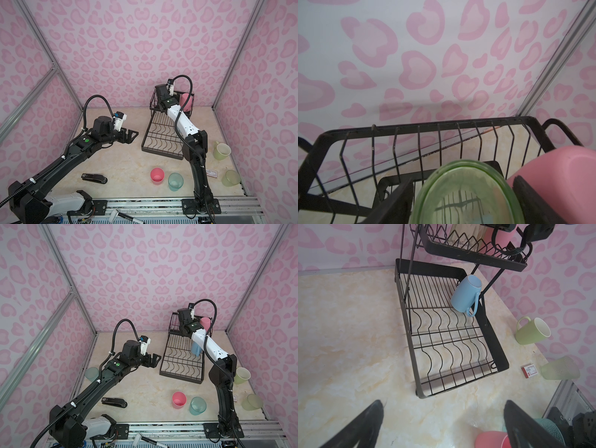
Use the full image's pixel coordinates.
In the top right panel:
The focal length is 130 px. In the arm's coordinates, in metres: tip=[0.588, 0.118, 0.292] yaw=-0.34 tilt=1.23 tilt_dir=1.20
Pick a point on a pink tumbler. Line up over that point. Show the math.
Pink tumbler: at (575, 180)
Where the gripper would land: (462, 184)
Gap right in the picture ≈ 0.069 m
Gap up in the picture ≈ -0.002 m
Picture right, in the arm's axes = (cos(yaw), sin(yaw)) = (cos(-0.34), sin(-0.34)) = (0.943, -0.333)
Picture up, in the arm's axes = (-sin(yaw), cos(yaw)) = (0.333, 0.943)
Move = gap right × picture right + gap up × picture up = 0.069 × (0.943, -0.333) + (-0.002) × (0.333, 0.943) = (0.064, -0.025) m
Goal = tip + move = (0.588, 0.118) + (0.064, -0.025) = (0.652, 0.093) m
Distance to move = √(0.064² + (-0.025)²) = 0.069 m
Lined up to begin with (within 0.02 m)? 0.069 ≥ 0.02, so no
